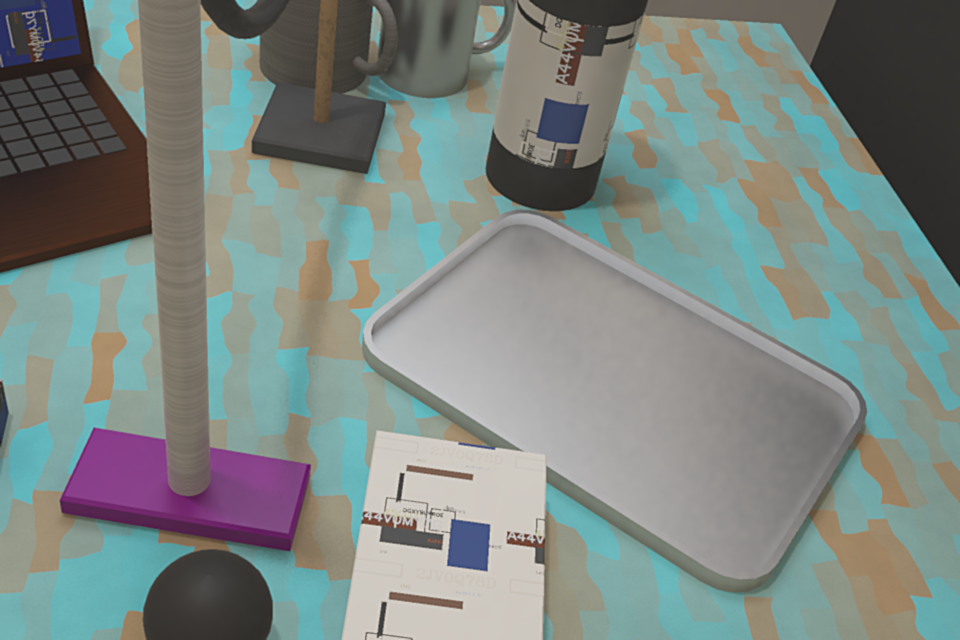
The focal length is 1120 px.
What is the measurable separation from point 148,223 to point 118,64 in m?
0.22

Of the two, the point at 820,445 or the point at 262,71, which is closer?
the point at 820,445

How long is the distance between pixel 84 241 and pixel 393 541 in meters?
0.32

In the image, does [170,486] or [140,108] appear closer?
[170,486]

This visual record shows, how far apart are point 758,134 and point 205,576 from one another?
2.130ft

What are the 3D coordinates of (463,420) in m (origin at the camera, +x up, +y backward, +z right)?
(-0.060, -0.665, -0.010)

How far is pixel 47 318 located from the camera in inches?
26.91

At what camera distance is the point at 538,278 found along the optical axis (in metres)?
0.78

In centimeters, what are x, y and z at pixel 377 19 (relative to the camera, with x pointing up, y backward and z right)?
(27.1, -100.8, -9.3)

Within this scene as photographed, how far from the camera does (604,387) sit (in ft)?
2.33

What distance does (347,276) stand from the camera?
752 mm

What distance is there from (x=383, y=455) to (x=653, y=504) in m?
0.16

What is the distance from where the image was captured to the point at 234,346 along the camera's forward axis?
2.264ft

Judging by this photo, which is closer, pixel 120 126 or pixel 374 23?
pixel 120 126

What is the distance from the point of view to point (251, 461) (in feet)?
2.00

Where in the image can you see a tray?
(623,392)

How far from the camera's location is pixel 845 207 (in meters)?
0.90

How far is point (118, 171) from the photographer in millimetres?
777
